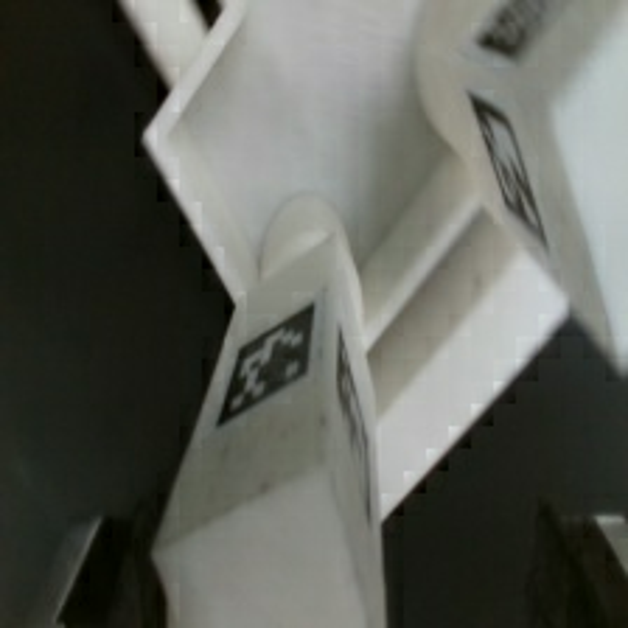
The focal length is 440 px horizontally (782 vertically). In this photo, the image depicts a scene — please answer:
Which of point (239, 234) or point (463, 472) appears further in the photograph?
point (463, 472)

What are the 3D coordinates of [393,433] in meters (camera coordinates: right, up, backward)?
(0.025, -0.024, -0.149)

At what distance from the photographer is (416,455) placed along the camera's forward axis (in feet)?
0.497

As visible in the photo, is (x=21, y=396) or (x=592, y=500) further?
(x=592, y=500)

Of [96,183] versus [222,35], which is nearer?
[222,35]

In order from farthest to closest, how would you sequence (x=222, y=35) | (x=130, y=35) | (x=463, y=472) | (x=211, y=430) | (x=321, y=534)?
1. (x=463, y=472)
2. (x=130, y=35)
3. (x=222, y=35)
4. (x=211, y=430)
5. (x=321, y=534)

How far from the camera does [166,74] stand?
0.425ft

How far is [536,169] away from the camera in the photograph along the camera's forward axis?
8.8 centimetres

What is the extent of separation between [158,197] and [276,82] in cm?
4.7

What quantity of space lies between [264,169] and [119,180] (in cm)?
5.0

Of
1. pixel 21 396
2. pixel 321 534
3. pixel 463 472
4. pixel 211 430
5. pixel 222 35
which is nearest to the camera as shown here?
pixel 321 534

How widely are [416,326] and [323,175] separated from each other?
43mm

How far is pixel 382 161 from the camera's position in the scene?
0.511 ft

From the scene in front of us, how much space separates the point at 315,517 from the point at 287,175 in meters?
0.089

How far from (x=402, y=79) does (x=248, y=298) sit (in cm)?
6.7

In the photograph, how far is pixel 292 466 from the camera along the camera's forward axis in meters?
0.079

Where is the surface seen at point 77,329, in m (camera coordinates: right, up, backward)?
(-0.087, -0.004, -0.161)

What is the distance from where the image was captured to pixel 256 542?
8.0 centimetres

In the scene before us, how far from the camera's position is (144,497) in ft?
0.586

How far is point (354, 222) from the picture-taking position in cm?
16.0

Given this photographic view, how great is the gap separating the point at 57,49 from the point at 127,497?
0.316 feet

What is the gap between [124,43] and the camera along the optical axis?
14.3 cm

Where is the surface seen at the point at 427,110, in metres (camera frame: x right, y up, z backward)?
(0.037, 0.038, -0.150)
